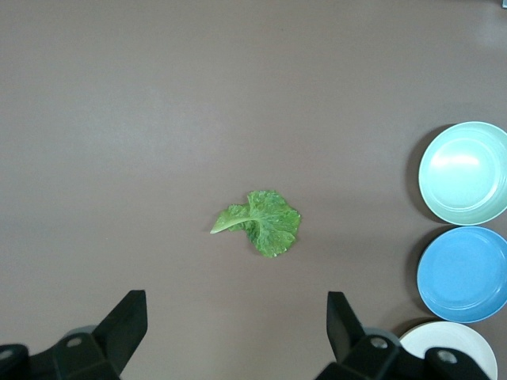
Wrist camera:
left or right of the gripper, the lettuce at (261, 232)?
A) left
B) right
B

Along the approach axis, how far is the lettuce at (261, 232) ahead of the jaws?
A) 16.8 in
B) 24.5 in
C) 51.9 in
D) 35.7 in
A

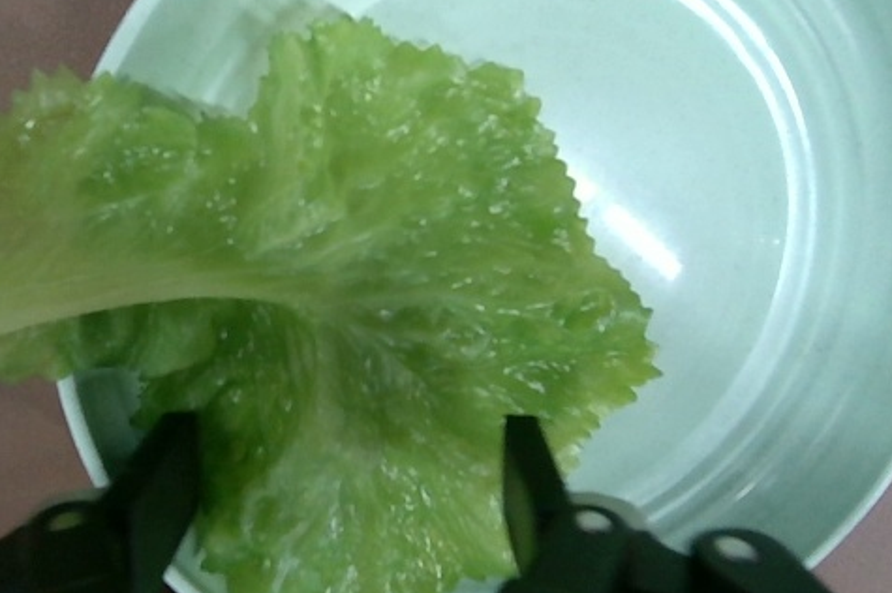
left or right of the gripper, the pale mint plate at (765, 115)?
A) left
B) right
B

Along the approach axis, how far is the pale mint plate ahead of the jaws, in inches?
0.3 in

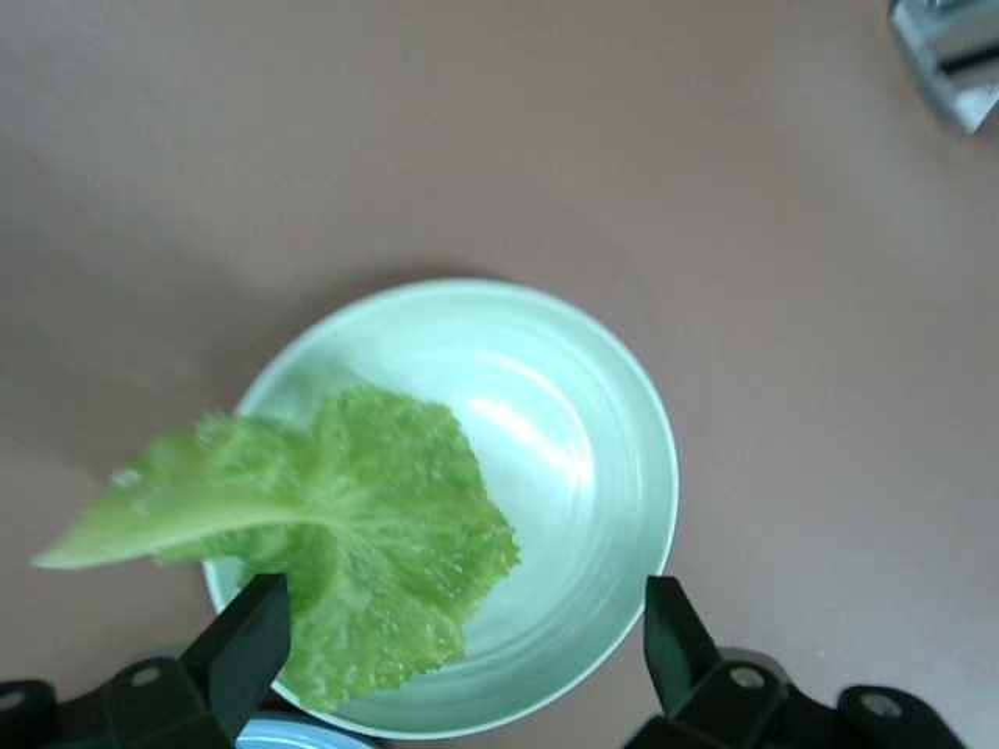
left or right of the gripper, the crinkled green lettuce leaf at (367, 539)?
A) left
B) right
A

Along the approach axis, how far is the crinkled green lettuce leaf ahead of the jaws?
A) 3.0 in
B) 1.5 in
A

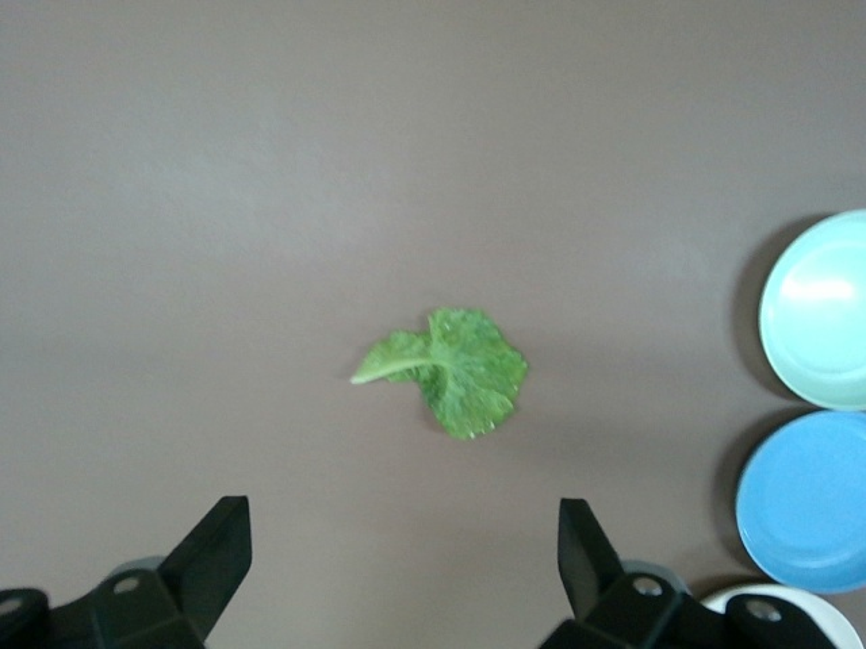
left or right of the gripper, the lettuce?
A) left
B) right
B

Along the approach axis, how far is the lettuce ahead of the jaws?
A) 8.0 in
B) 14.2 in
B

